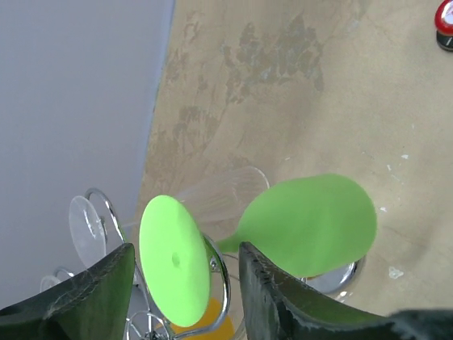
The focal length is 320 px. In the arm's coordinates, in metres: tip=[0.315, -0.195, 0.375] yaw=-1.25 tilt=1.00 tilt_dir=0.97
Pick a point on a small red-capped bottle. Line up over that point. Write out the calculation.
Small red-capped bottle: at (442, 24)
Spot straight below the gripper: (215, 241)
Gap right in the image: about 0.061 m
Gap up in the image: about 0.173 m
Image right, in the arm's axes = (cos(yaw), sin(yaw)) = (cos(-1.25), sin(-1.25)) = (0.315, -0.949)
Image up, in the arm's axes = (-sin(yaw), cos(yaw)) = (0.949, 0.315)
Move = gap right * image right + gap up * image up = 0.061 * (0.315, -0.949) + 0.173 * (0.949, 0.315) = (0.183, -0.003) m
Goal = tip + move = (0.315, -0.195) + (0.183, -0.003) = (0.498, -0.198) m
Length of the move = sqrt(0.183^2 + (-0.003)^2) = 0.183 m
Lined up already (within 0.02 m)? 0.183 >= 0.02, so no
